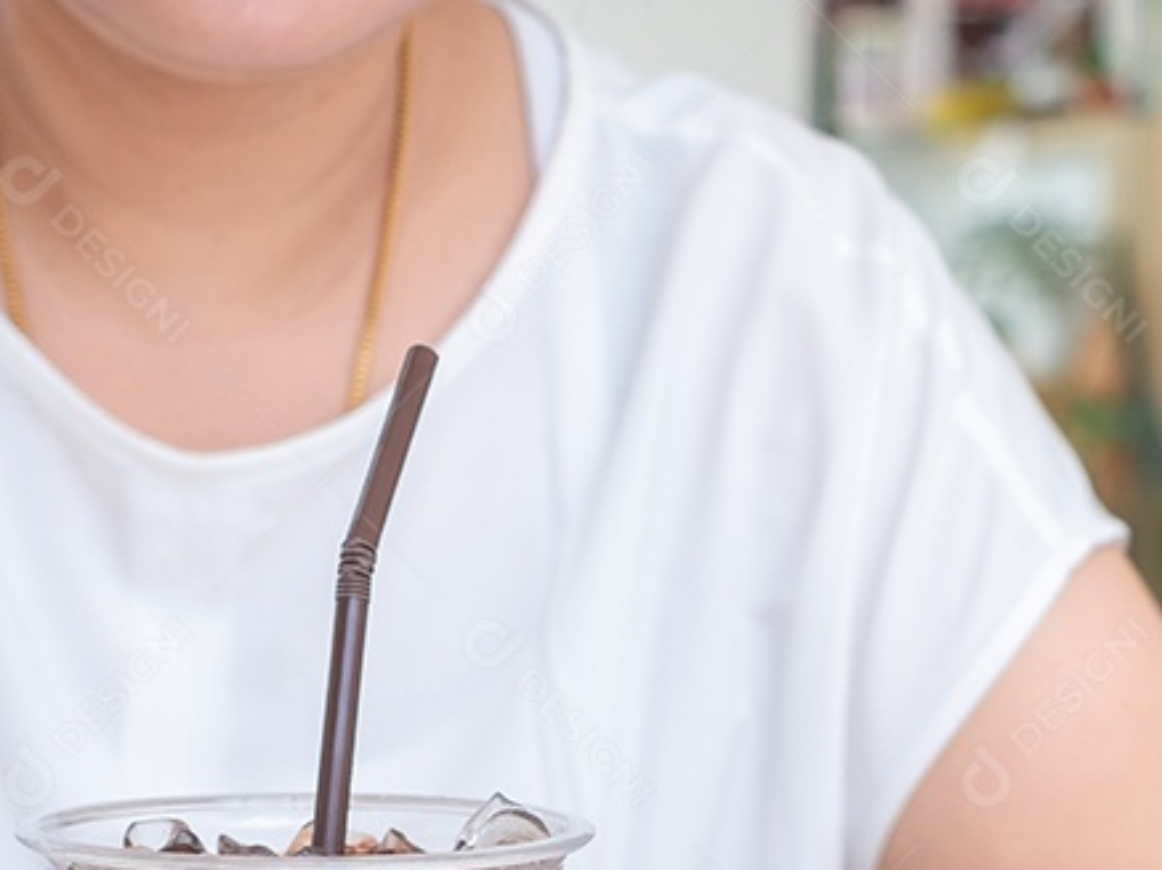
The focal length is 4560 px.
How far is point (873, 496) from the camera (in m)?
1.231
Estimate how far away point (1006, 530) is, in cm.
121.7
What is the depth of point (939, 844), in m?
1.217
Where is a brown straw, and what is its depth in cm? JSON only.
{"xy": [352, 605], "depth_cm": 88.3}
